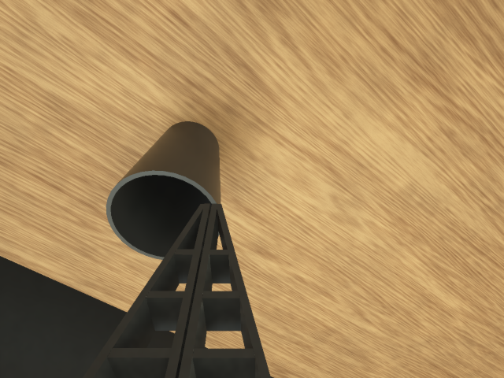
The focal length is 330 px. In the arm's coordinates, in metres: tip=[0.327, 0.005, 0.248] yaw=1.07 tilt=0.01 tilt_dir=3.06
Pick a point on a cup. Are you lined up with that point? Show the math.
Cup: pixel (165, 198)
Going straight down, the gripper lands at: (233, 95)
Gap right in the picture ≈ -0.057 m
Gap up in the picture ≈ -0.075 m
Picture right, in the arm's axes = (cos(yaw), sin(yaw)) = (cos(1.07), sin(1.07)) = (0.480, 0.877)
Picture up, in the arm's axes = (-sin(yaw), cos(yaw)) = (-0.877, 0.480)
Move = gap right · picture right + gap up · picture up = -0.057 · (0.480, 0.877) + (-0.075) · (-0.877, 0.480) = (0.038, -0.086) m
Goal = tip + move = (0.327, 0.005) + (0.038, -0.086) = (0.365, -0.081) m
Distance to move = √(0.038² + (-0.086)²) = 0.094 m
Lined up (within 0.02 m)? 0.094 ≥ 0.02, so no
